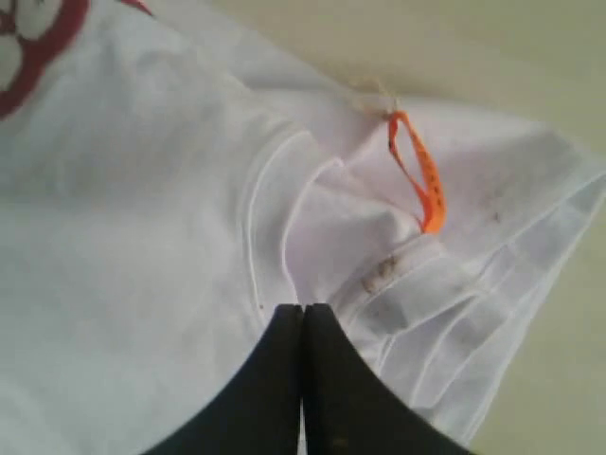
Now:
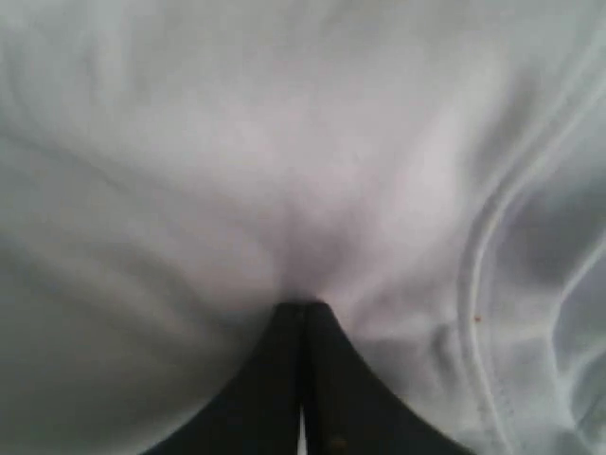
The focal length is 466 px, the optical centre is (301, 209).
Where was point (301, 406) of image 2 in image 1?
on the gripper
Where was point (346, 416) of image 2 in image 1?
on the gripper
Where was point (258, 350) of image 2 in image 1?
on the gripper
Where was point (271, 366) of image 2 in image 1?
on the gripper
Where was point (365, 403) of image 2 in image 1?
on the gripper
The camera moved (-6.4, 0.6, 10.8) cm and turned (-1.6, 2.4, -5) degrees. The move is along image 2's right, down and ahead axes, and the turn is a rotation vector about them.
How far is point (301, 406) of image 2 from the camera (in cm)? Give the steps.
Match in image 1: it moves with the camera, so can't triangulate
Depth by eye ≈ 10.3 cm
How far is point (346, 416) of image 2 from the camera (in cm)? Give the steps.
Match in image 1: it moves with the camera, so can't triangulate
Depth by eye ≈ 7.0 cm
